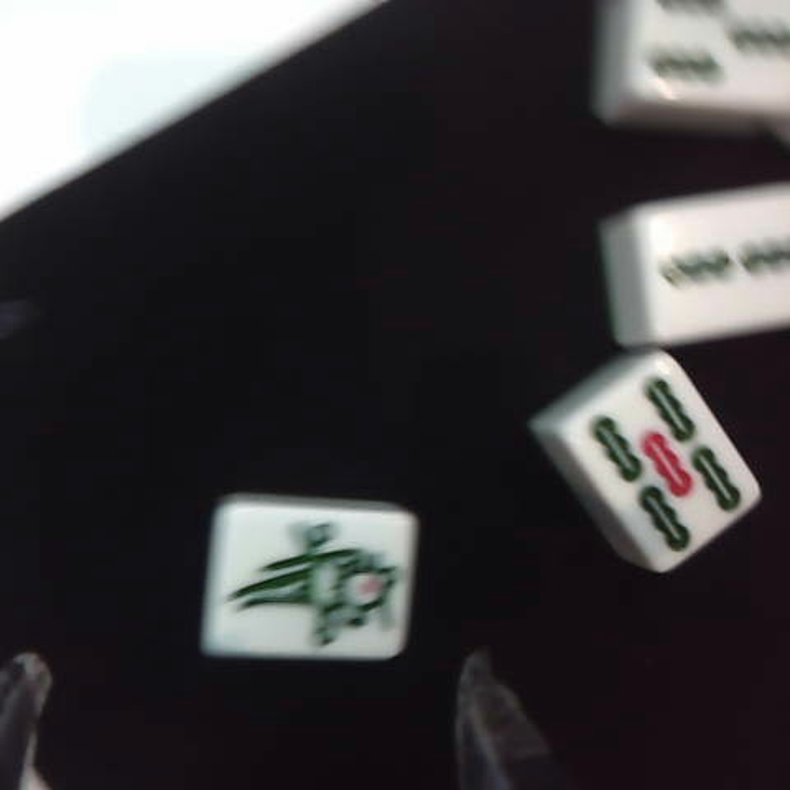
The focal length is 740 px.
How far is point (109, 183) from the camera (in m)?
0.188
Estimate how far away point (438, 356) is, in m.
0.195
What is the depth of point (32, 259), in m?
0.185
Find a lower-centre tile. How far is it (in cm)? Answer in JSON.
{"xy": [308, 575], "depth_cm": 16.7}
